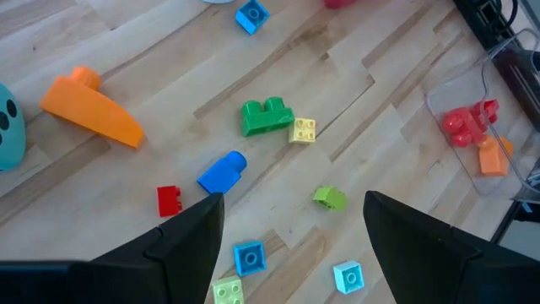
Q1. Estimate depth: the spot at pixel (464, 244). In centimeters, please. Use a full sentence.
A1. The camera is separated from the spot at pixel (464, 244) by 6.4 cm.

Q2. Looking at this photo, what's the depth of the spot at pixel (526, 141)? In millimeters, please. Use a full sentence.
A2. Looking through the camera, the spot at pixel (526, 141) is about 563 mm away.

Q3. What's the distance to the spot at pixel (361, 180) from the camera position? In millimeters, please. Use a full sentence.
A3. Seen from the camera, the spot at pixel (361, 180) lies at a depth of 415 mm.

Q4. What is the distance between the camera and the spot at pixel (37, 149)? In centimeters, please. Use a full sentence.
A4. The depth of the spot at pixel (37, 149) is 28.4 cm.

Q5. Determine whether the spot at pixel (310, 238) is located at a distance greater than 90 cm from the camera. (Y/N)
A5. N.

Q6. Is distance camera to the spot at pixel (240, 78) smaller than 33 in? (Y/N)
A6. Y.

